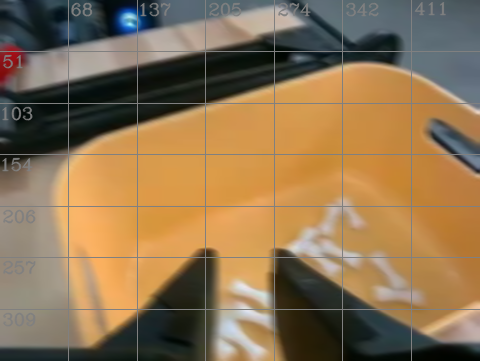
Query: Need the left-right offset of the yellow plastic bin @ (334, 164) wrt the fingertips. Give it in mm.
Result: 73 millimetres to the right.
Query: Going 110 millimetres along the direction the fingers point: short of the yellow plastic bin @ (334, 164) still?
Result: Yes.
